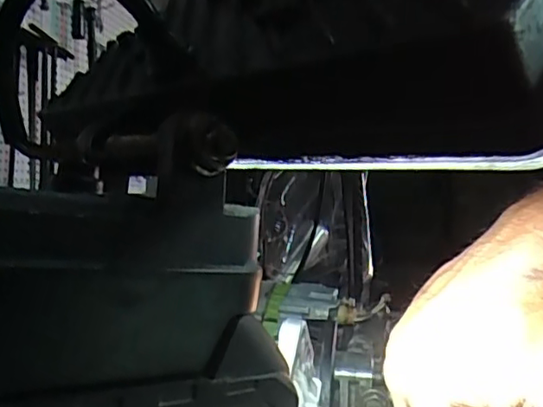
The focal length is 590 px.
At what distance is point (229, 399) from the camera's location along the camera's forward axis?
151 mm

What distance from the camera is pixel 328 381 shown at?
602mm

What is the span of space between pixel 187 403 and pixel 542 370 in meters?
0.188

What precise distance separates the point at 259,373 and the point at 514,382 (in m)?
0.155

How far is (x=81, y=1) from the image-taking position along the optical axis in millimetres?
1190

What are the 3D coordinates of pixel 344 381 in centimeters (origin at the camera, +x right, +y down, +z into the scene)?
(7.4, 17.9, 59.6)

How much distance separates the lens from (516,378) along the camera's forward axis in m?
0.264

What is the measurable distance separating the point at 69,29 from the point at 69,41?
0.024 metres

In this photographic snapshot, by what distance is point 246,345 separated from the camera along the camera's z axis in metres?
0.158

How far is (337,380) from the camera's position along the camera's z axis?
0.599m

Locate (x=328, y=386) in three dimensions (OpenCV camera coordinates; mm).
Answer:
(57, 186, 600)

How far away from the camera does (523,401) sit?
26.1cm

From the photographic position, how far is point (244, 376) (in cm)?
15.6

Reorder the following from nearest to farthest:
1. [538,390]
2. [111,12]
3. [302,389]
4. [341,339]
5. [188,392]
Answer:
[188,392]
[538,390]
[302,389]
[341,339]
[111,12]

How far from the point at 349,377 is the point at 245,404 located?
0.464 m

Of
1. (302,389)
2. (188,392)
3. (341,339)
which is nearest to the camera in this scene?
(188,392)

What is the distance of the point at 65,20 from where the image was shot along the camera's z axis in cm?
120.3

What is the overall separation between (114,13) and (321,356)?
0.997 m

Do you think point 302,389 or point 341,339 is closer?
point 302,389

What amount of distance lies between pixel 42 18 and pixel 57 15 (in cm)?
3.7

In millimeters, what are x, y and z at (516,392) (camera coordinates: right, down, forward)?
(108, 83, 262)

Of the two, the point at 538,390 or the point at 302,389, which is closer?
the point at 538,390
